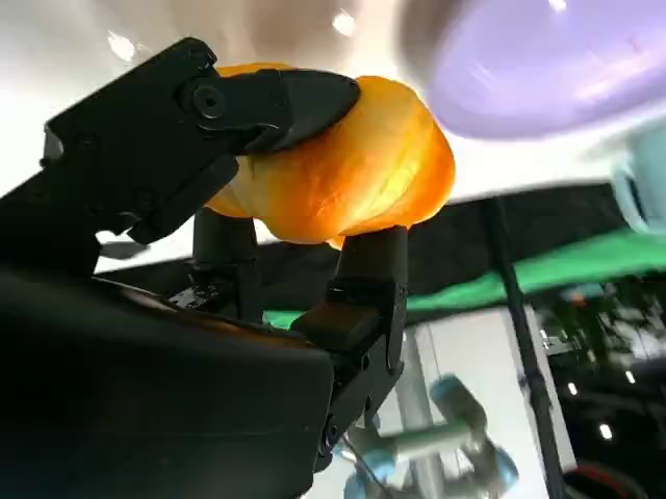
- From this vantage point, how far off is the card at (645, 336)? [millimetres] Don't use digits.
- not visible
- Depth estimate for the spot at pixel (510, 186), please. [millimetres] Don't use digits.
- four hundred seventy-two millimetres
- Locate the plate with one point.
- (541, 61)
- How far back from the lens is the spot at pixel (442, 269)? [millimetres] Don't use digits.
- seven hundred twenty-two millimetres
